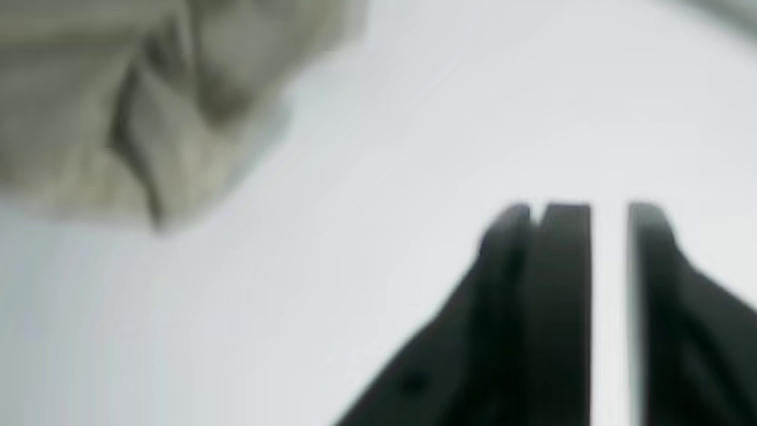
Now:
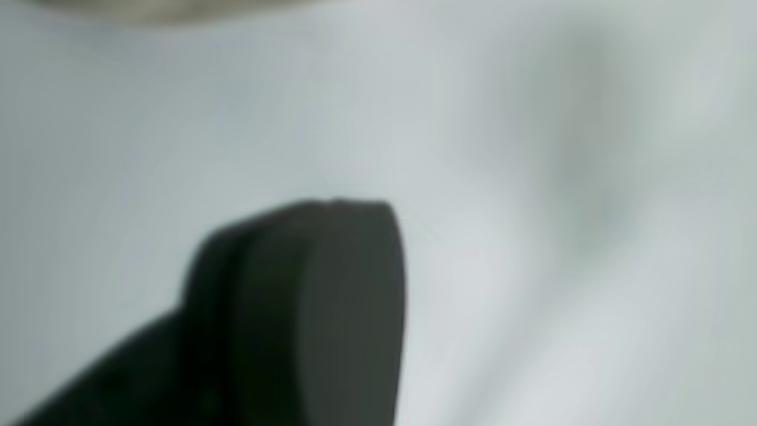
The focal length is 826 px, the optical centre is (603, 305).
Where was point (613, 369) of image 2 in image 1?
[256, 399]
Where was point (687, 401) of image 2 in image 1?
[300, 416]
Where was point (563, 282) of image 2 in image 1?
[228, 351]
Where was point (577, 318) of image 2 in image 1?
[236, 371]
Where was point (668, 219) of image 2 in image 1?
[293, 315]
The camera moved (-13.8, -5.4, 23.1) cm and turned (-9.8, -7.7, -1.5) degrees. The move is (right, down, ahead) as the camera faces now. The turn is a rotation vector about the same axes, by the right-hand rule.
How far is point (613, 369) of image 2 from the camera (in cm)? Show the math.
Match in image 1: (256, 399)
Lens distortion: small
Without the rotation = (256, 399) rotated by (9.8, 7.7, 1.5) degrees = (381, 249)
Shift in x = 381 - 613 = -232 px
Pixels from centre = 381 - 603 = -222 px
Depth = (focal length · move right - pixels from centre · move ahead) / shift = (826 · (-13.8) - (-222) · 23.1) / (-232) = (-11398.8 - (-5128.2)) / (-232) = -6270.6 / (-232) = 27.0 cm
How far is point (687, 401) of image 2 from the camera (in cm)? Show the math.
Match in image 1: (300, 416)
Lens distortion: small
Without the rotation = (300, 416) rotated by (9.8, 7.7, 1.5) degrees = (422, 266)
Shift in x = 422 - 687 = -265 px
Pixels from centre = 422 - 603 = -181 px
Depth = (focal length · move right - pixels from centre · move ahead) / shift = (826 · (-13.8) - (-181) · 23.1) / (-265) = (-11398.8 - (-4181.1)) / (-265) = -7217.7 / (-265) = 27.2 cm
